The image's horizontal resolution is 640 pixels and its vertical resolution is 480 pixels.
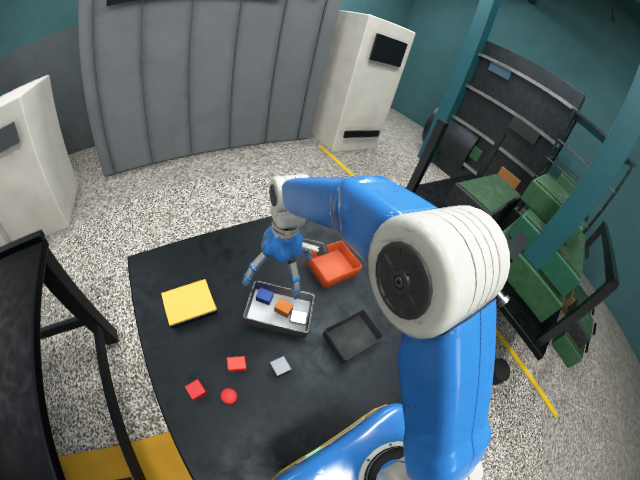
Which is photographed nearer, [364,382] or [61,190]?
[364,382]

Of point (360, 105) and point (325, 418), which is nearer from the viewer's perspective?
point (325, 418)

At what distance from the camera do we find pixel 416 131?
5071 mm

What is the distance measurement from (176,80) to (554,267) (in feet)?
11.482

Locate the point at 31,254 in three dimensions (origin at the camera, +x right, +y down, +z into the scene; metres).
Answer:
(-1.168, 0.059, 0.581)

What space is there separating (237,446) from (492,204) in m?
2.099

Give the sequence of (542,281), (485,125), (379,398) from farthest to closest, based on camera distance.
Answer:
(485,125) > (542,281) > (379,398)

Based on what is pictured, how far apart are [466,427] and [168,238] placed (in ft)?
7.285

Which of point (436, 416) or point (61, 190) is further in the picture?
point (61, 190)

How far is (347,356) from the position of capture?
0.753m

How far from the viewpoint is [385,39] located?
2.340 metres

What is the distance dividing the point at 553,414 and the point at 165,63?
4965mm

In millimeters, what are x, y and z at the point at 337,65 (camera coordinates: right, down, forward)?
(219, -2187, 2753)

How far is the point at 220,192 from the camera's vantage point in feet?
7.878

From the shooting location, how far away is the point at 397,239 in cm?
18.2

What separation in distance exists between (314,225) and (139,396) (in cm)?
142.7

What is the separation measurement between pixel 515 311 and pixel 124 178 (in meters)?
3.754

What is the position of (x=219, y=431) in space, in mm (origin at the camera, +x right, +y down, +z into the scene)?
(-266, 506, 522)

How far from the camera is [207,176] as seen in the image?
2536 millimetres

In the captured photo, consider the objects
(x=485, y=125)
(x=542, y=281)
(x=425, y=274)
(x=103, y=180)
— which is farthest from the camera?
(x=485, y=125)

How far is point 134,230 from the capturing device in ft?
6.099

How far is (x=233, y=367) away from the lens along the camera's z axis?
25.05 inches

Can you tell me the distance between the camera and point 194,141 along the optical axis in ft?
8.572
